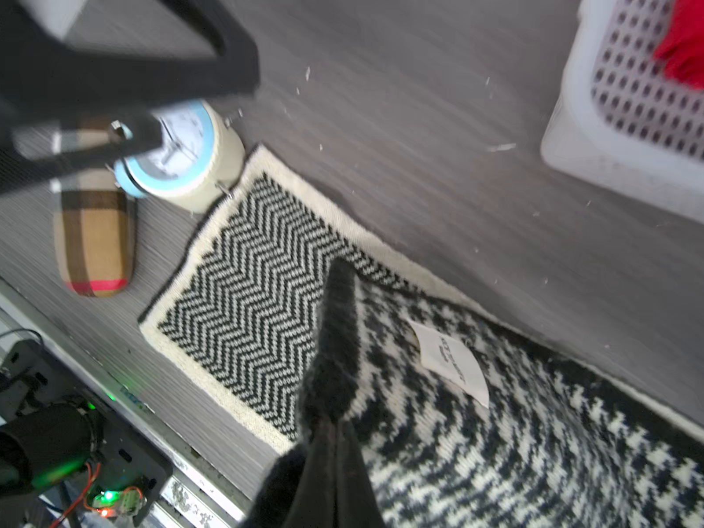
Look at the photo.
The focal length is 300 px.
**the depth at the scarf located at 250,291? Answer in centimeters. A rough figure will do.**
27 cm.

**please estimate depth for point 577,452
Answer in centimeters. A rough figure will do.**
24 cm.

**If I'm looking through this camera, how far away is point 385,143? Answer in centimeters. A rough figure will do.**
26 cm.

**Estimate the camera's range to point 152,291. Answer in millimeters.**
284 mm.

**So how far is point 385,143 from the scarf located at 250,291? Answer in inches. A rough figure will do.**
7 in.

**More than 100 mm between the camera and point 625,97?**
Yes.

